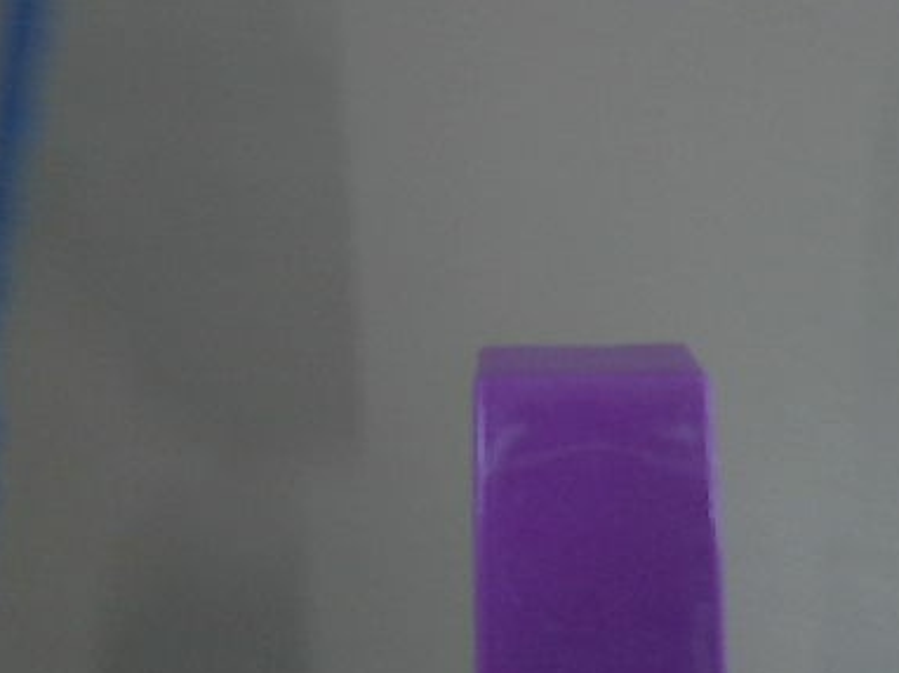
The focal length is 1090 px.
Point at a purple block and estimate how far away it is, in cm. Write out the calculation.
Location: (596, 504)
Edges: (479, 603), (721, 600)
Span in the image = √((721 − 479)² + (603 − 600)²) = 242 px
Actual span ≈ 2.9 cm
Depth = focal length × actual span ÷ span in the image = 1090 × 2.9 ÷ 242 = 13.1 cm
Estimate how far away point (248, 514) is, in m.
0.27
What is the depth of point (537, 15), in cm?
26.1
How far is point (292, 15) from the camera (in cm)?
25.5
